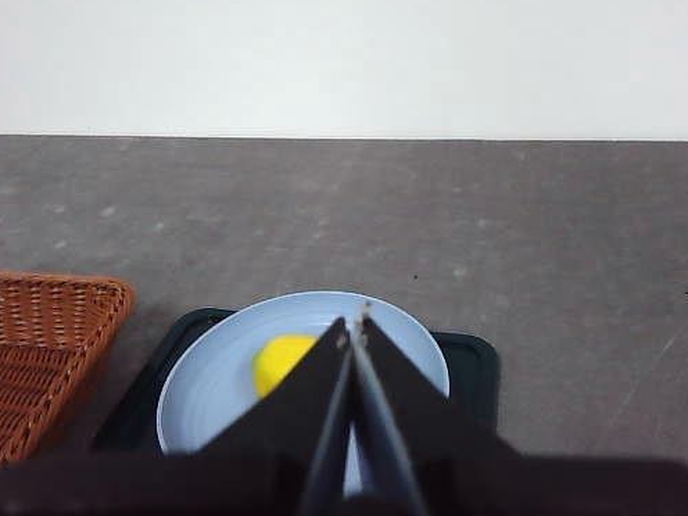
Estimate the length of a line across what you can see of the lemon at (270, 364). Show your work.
Real span ≈ 4.4 cm
Edge pixels: (254, 381), (301, 334)
Apparent span = √((301 − 254)² + (381 − 334)²) = 66 px
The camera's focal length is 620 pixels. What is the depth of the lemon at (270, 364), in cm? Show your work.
Distance from the camera = focal length × real span ÷ apparent span = 620 × 4.4 ÷ 66 = 41.3 cm
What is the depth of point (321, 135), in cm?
85.0
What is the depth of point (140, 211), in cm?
71.9
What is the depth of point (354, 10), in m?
0.76
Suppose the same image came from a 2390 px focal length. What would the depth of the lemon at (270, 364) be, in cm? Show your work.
Distance from the camera = focal length × real span ÷ apparent span = 2390 × 4.4 ÷ 66 = 159.3 cm
